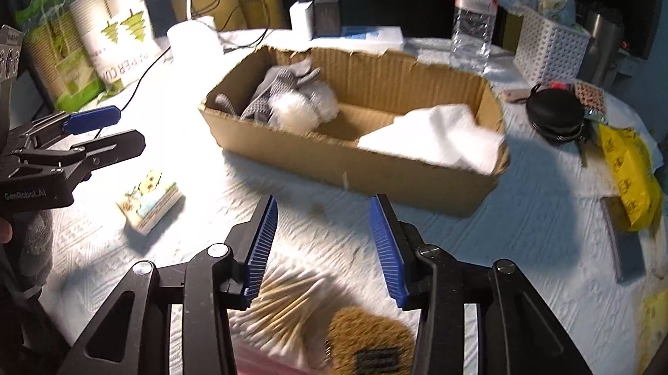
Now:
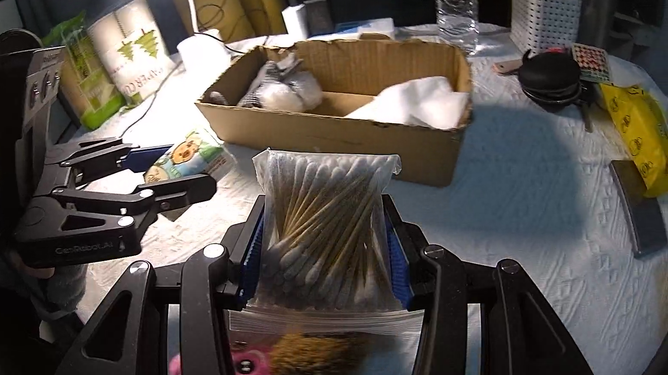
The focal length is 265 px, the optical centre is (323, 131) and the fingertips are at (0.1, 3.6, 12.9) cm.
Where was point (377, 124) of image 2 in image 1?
[425, 165]
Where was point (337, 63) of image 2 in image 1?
[355, 75]
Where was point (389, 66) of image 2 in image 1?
[411, 87]
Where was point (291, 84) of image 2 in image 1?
[308, 95]
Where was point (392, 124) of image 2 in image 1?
[441, 167]
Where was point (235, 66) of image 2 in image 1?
[241, 67]
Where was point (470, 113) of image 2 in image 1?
[507, 158]
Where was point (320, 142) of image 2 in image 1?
[348, 171]
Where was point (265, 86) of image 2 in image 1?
[278, 95]
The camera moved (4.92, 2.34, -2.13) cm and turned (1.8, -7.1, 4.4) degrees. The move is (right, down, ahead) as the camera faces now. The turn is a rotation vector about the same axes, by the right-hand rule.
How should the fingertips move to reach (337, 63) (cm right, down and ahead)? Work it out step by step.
Match in image 1: (355, 75)
Lens distortion: small
Corrected for the turn = (355, 75) rotated by (-1.8, 7.1, -4.4) degrees = (384, 79)
Disparity in x = 384 − 337 = 47 px
Pixels from centre = 384 − 323 = 61 px
Depth = (focal length × move right − pixels from centre × move ahead) / disparity = (265 × 4.92 − 61 × (-2.13)) / 47 = (1303.8 − (-129.93)) / 47 = 1433.73 / 47 = 30.5 cm
Right of the camera ≈ 1.7 cm
Down from the camera ≈ -8.0 cm
Offset = (right, down, depth) − fingertips = (1.7, -8.0, 30.5) − (0.1, 3.6, 12.9) = (1.6, -11.6, 17.6) cm
Between the fingers? no
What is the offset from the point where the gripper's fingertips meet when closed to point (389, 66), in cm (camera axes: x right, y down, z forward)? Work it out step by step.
Match in image 1: (411, 87)
Lens distortion: small
Corrected for the turn = (411, 87) rotated by (-1.8, 7.1, -4.4) degrees = (445, 85)
Disparity in x = 445 − 389 = 56 px
Pixels from centre = 445 − 323 = 122 px
Depth = (focal length × move right − pixels from centre × move ahead) / disparity = (265 × 4.92 − 122 × (-2.13)) / 56 = (1303.8 − (-259.86)) / 56 = 1563.66 / 56 = 27.9 cm
Right of the camera ≈ 7.3 cm
Down from the camera ≈ -7.1 cm
Offset = (right, down, depth) − fingertips = (7.3, -7.1, 27.9) − (0.1, 3.6, 12.9) = (7.2, -10.7, 15.0) cm
Between the fingers? no
